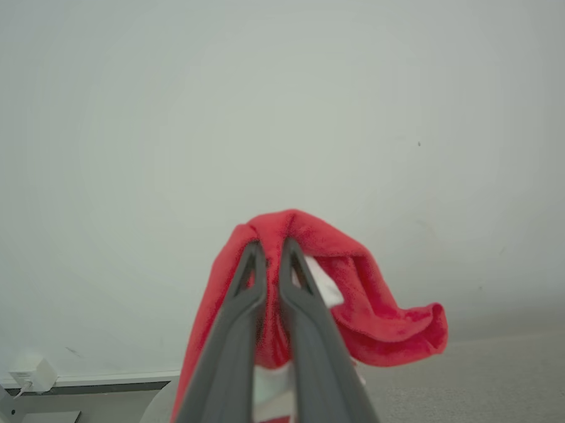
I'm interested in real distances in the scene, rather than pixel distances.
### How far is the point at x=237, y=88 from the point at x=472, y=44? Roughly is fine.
27 cm.

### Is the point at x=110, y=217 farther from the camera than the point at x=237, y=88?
Yes.

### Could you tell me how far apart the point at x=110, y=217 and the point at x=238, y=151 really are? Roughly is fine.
23 cm.

